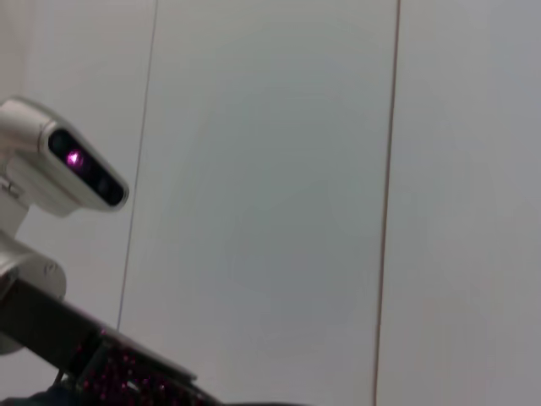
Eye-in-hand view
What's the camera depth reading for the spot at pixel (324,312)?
472mm
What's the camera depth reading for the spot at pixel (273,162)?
523mm
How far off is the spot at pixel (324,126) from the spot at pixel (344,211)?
88mm
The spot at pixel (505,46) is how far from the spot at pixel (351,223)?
192mm
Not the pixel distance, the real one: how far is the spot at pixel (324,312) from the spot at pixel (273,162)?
158mm
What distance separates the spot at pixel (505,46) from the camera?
416mm
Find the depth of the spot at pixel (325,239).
480mm
